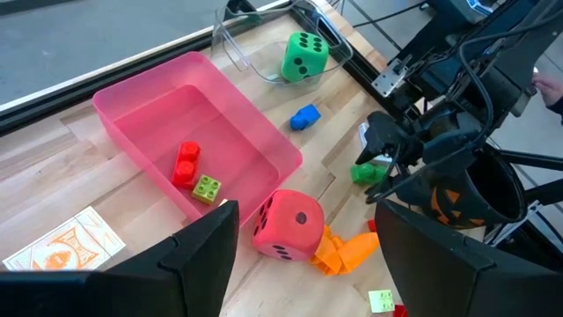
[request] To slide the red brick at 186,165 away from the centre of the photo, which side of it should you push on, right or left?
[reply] Right.
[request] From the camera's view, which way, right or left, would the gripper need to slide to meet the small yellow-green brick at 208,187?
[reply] Left.
